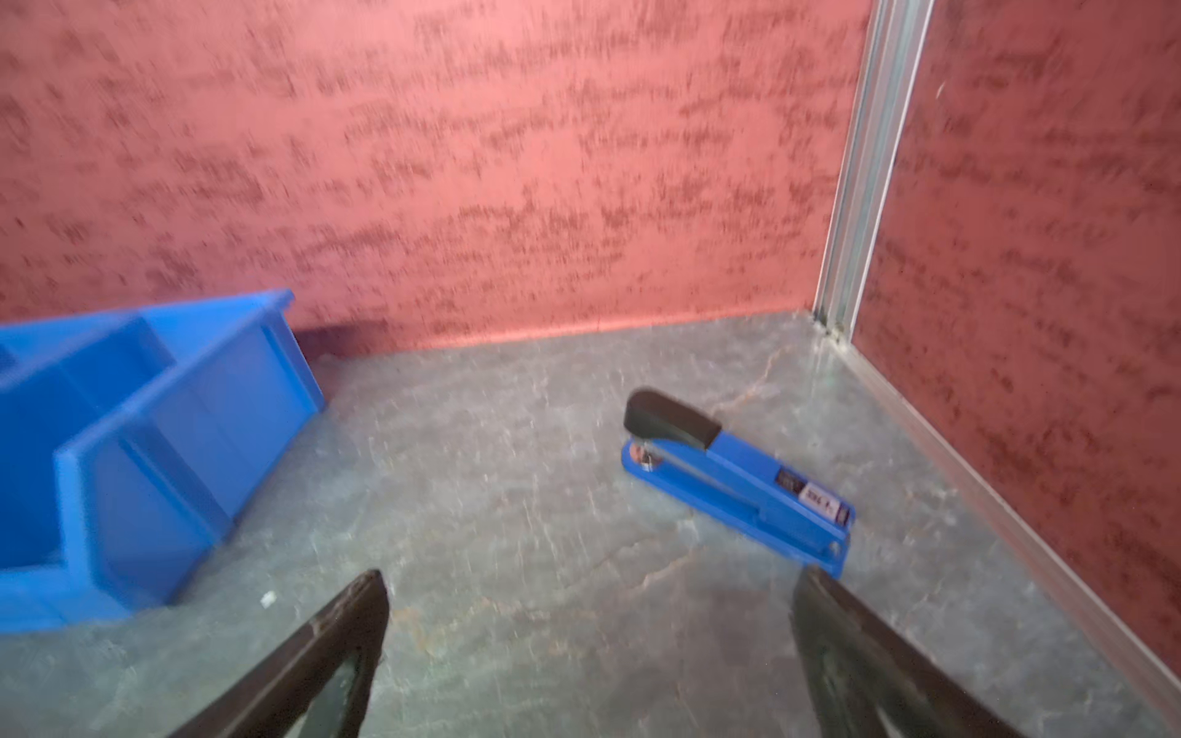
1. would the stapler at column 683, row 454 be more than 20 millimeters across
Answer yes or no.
yes
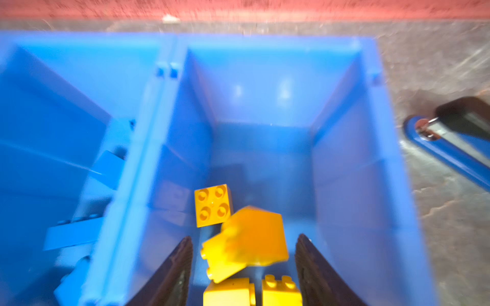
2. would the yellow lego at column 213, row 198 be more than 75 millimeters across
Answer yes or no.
no
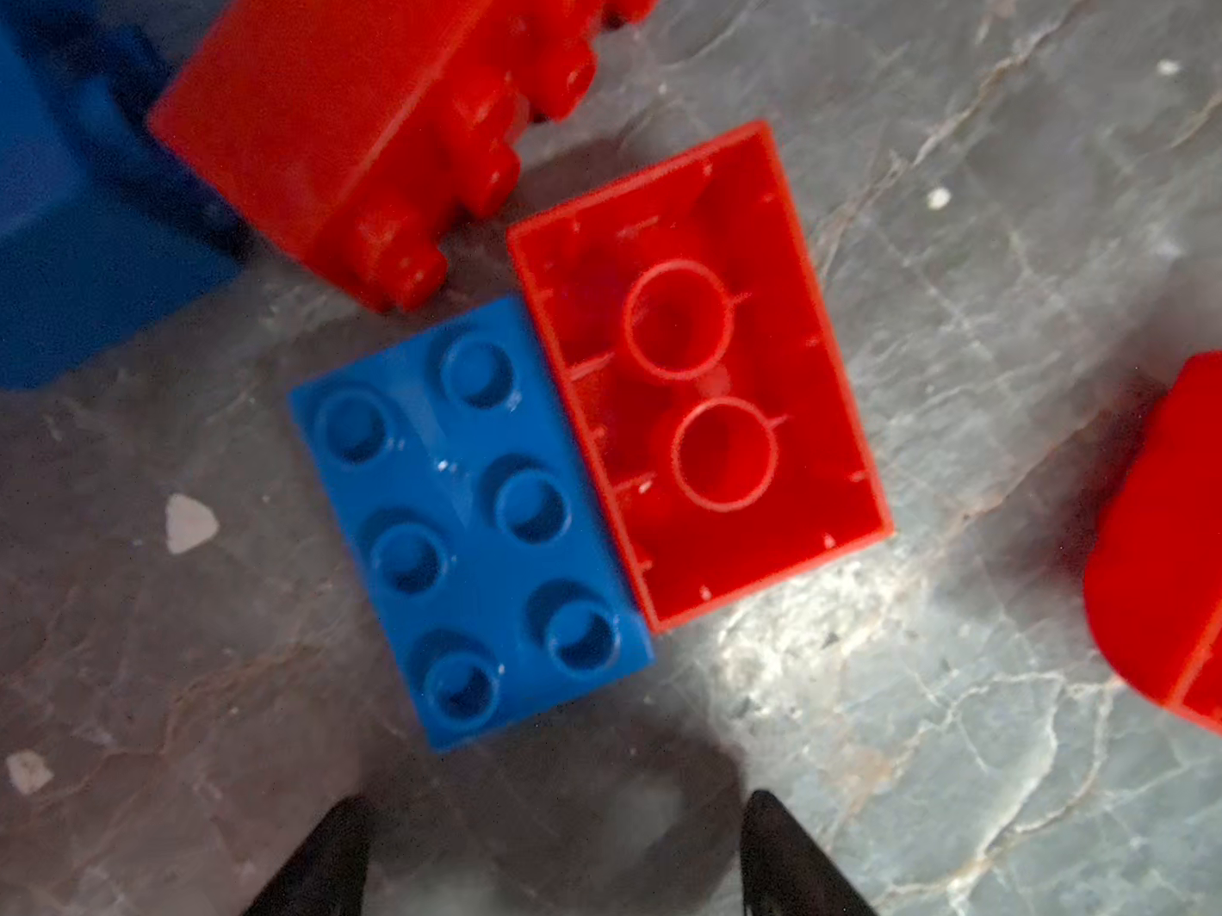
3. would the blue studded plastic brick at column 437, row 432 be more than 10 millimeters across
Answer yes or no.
yes
